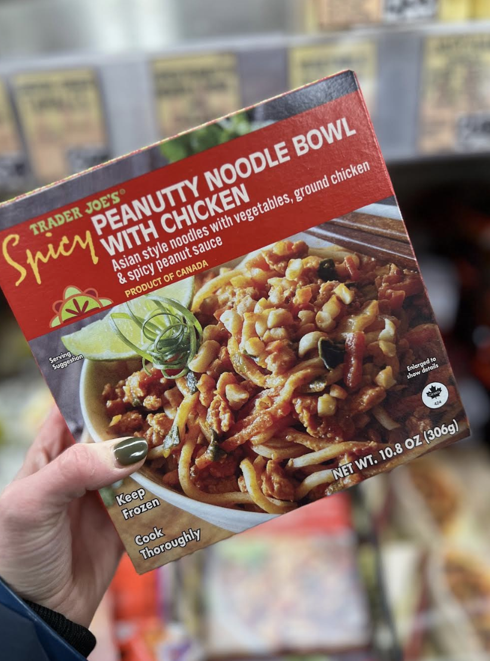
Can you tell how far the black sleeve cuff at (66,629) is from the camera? The camera's distance to the black sleeve cuff at (66,629) comes out to 43.9 centimeters.
